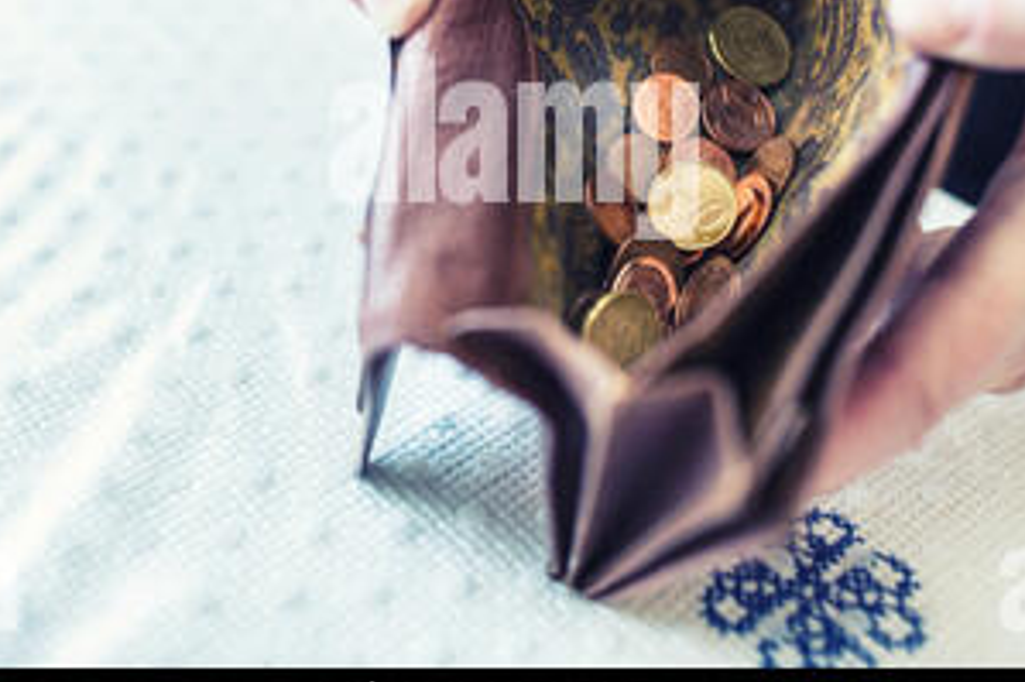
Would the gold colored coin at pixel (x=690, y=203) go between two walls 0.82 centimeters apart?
no
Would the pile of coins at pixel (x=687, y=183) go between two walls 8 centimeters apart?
yes
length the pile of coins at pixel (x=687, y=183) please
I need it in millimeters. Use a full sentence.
The longest measurement of the pile of coins at pixel (x=687, y=183) is around 84 millimeters.
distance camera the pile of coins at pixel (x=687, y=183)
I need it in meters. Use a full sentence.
The z-distance from the camera to the pile of coins at pixel (x=687, y=183) is 0.337 meters.
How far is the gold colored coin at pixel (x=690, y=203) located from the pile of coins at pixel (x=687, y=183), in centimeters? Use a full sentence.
A straight line from the gold colored coin at pixel (x=690, y=203) to the pile of coins at pixel (x=687, y=183) would be 0.5 centimeters long.
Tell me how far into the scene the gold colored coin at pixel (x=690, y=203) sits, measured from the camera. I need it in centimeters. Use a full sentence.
The gold colored coin at pixel (x=690, y=203) appears at a camera distance of 33.6 centimeters.
